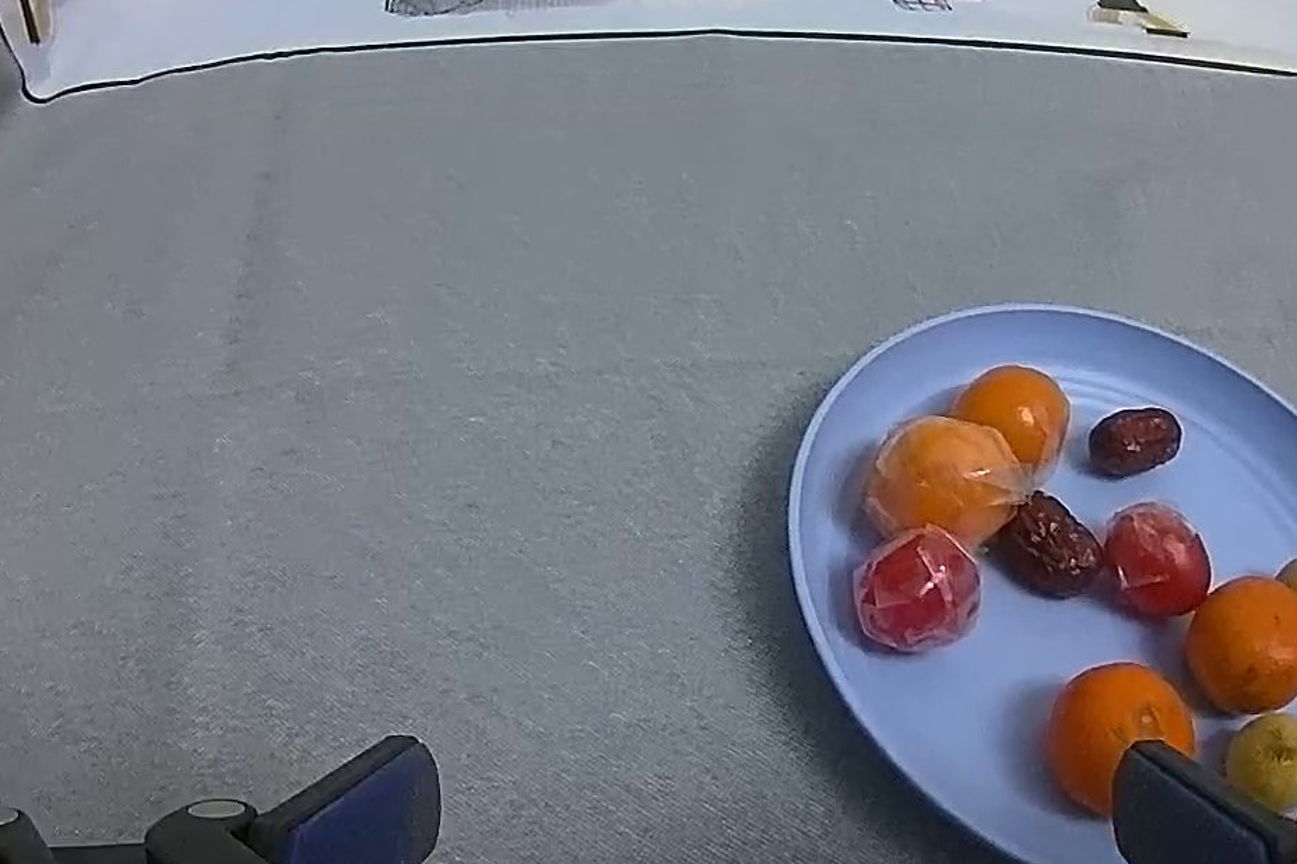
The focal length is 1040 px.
The breadth of the mottled red fruit @ (918, 596) is about 3.2 centimetres.
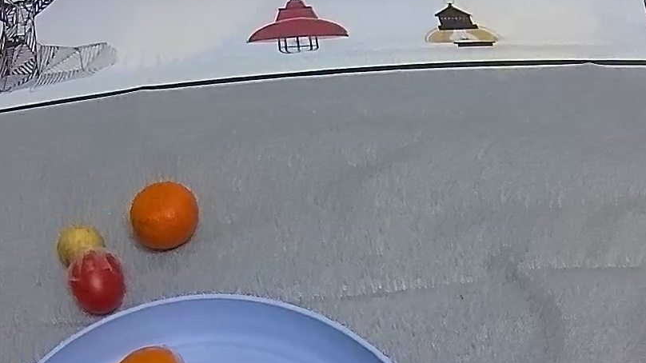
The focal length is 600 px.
The breadth of the orange @ (165, 212) is about 3.9 centimetres.
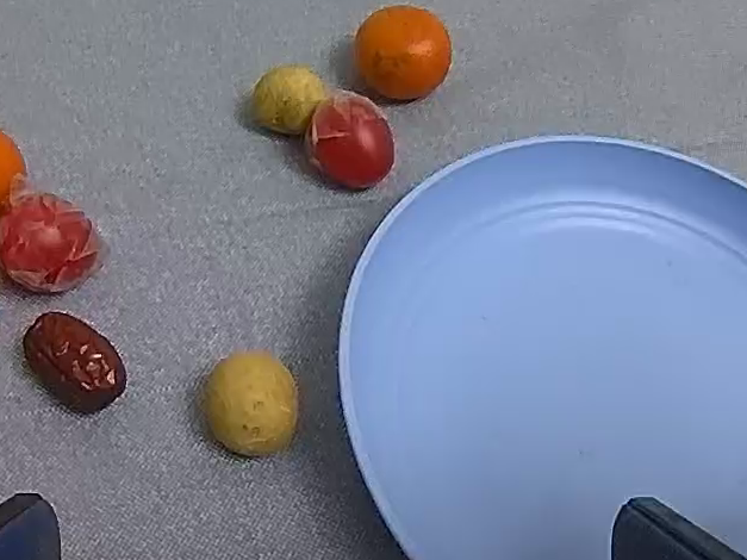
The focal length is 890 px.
The breadth of the red fruit @ (350, 138) is about 3.4 centimetres.
